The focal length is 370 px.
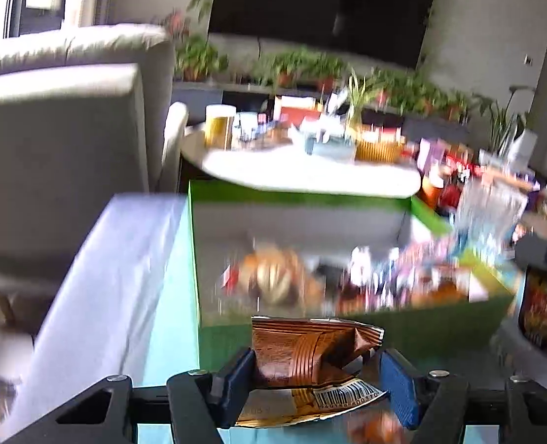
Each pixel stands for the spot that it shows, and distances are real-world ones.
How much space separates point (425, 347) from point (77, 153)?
1.960 feet

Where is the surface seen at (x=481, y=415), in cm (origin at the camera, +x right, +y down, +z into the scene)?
(5.5, 5.1, 7.7)

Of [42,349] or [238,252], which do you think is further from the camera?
[238,252]

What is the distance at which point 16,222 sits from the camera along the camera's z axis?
2.236ft

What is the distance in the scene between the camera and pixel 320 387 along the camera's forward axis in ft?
0.42

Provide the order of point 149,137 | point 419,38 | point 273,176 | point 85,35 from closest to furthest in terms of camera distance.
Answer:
point 85,35 → point 149,137 → point 273,176 → point 419,38

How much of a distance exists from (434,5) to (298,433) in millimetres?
3161

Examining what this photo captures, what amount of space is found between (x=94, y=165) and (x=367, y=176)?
28.20 inches

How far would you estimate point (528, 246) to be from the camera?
0.597 ft

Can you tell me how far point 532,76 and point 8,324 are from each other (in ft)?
13.95

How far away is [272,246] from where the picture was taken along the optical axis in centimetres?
40.6

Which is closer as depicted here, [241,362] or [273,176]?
[241,362]

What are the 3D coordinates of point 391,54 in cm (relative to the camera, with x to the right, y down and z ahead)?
(87.5, -133.4, 258.2)

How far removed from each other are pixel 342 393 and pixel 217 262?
0.889 feet

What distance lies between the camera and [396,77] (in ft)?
8.50

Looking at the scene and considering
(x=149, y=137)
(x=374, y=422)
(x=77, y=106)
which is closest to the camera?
(x=374, y=422)

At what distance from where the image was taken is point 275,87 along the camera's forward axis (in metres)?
2.44

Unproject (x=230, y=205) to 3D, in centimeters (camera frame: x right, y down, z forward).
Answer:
(-4.8, -1.8, 40.7)

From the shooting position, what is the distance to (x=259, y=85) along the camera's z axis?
246.7 cm

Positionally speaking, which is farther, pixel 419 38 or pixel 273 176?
pixel 419 38

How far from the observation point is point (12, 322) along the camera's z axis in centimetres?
88.0

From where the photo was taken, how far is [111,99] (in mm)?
499

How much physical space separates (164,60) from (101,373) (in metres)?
0.56
